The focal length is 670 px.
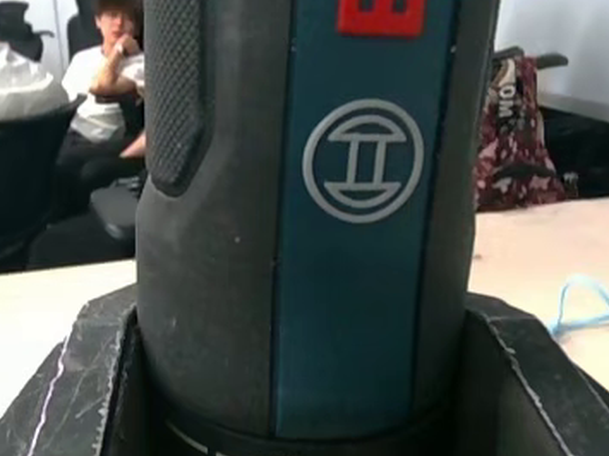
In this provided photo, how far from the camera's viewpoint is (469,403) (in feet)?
0.254

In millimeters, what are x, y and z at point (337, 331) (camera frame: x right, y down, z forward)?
(3, 10, 66)

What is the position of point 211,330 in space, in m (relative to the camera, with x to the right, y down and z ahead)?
(-0.009, 0.010, 0.066)

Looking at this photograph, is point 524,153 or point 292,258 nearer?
point 292,258

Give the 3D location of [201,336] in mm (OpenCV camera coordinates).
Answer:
(-10, 11, 67)

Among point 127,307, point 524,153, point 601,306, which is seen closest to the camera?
point 127,307

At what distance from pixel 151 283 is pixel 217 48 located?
0.084 ft

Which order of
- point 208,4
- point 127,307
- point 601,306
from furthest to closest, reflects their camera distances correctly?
point 601,306, point 127,307, point 208,4

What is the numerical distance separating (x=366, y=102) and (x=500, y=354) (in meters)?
0.030

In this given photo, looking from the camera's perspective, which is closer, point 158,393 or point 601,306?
point 158,393

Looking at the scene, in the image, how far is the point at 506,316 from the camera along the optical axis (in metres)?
0.077

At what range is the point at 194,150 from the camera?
0.063 meters

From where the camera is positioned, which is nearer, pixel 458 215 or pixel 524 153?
pixel 458 215

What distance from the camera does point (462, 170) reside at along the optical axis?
0.066m

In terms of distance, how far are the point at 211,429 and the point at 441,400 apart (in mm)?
26

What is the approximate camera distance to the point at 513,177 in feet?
3.191

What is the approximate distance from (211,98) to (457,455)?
1.96 inches

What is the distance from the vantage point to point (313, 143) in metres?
0.061

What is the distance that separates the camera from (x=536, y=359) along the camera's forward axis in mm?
70

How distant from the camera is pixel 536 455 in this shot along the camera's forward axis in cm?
6.4

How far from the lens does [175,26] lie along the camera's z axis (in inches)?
2.42
